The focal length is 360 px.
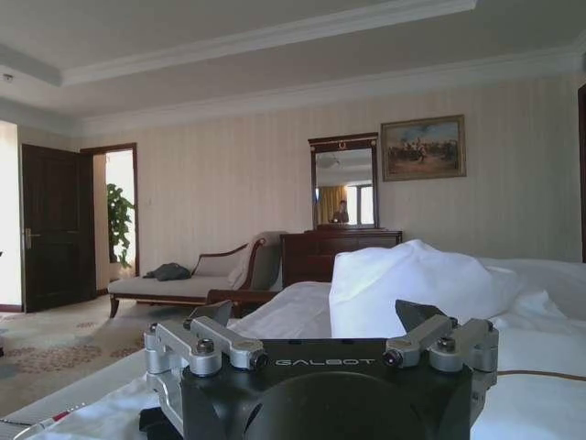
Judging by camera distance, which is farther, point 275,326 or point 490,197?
point 490,197

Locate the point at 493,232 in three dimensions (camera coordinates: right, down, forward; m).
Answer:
(1.876, 0.078, 3.386)

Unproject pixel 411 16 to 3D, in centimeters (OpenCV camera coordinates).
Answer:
(87.8, -154.8, 268.1)

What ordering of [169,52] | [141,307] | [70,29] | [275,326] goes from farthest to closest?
[141,307]
[169,52]
[70,29]
[275,326]

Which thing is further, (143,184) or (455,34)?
(143,184)

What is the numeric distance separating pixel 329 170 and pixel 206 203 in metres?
1.511

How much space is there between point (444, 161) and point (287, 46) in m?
1.828

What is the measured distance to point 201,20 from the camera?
2.808 meters

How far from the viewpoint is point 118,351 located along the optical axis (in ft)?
9.166

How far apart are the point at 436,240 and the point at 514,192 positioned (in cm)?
81.7

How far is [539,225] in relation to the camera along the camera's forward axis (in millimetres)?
3267

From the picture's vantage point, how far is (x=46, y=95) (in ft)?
12.748

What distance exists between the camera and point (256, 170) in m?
4.092

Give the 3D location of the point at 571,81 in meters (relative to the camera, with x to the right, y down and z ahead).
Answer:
(2.469, -1.270, 3.187)

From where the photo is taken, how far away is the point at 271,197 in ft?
13.261

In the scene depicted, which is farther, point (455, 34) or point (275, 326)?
point (455, 34)

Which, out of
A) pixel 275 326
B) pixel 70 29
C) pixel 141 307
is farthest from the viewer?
pixel 141 307

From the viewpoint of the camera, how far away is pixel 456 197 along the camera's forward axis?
3.482 metres

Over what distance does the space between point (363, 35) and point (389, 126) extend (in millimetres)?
1015

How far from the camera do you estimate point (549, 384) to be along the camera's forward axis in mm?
346

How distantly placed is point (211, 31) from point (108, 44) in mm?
936

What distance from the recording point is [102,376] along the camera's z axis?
1261 mm

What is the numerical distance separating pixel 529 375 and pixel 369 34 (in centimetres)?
304.4
